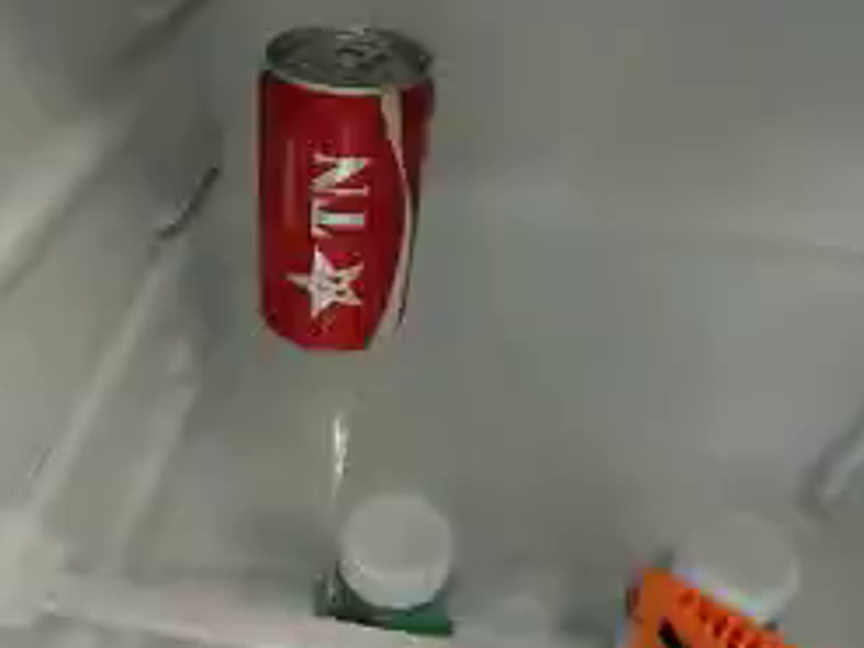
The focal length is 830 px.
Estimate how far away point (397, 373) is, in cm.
47.8
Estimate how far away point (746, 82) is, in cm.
36.0
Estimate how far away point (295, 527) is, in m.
0.47
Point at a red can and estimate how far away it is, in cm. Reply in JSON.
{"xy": [344, 92], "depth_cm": 25.0}
